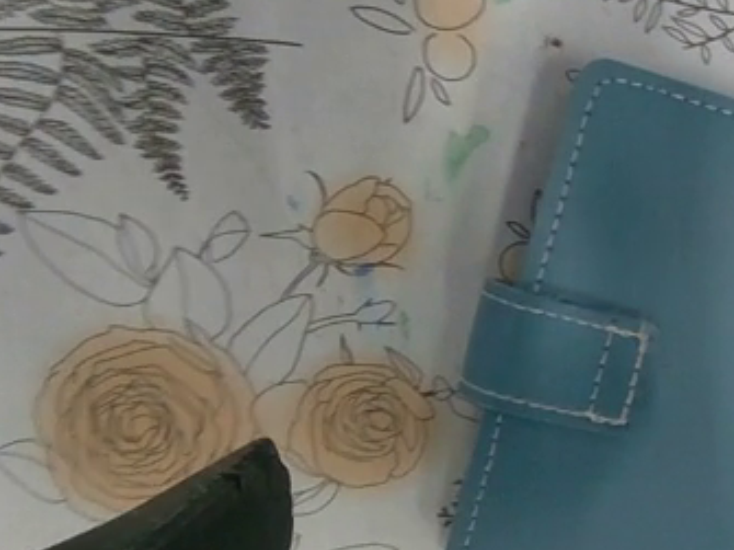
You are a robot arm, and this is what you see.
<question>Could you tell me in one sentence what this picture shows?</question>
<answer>A blue stitched case with a strap closure lies on a pale surface decorated with orange-tinted roses, leaves and ferns, with a dark gripper finger at the bottom.</answer>
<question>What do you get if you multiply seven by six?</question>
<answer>Forty-two</answer>
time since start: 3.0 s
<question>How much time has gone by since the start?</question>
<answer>3.0 s</answer>
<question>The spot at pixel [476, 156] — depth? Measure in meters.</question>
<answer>0.181</answer>
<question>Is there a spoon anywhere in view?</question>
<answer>No, there isn't.</answer>
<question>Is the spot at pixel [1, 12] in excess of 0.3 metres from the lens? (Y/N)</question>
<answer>N</answer>
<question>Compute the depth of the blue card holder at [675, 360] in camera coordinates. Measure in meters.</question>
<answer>0.174</answer>
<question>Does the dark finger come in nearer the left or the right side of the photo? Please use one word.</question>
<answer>Left</answer>
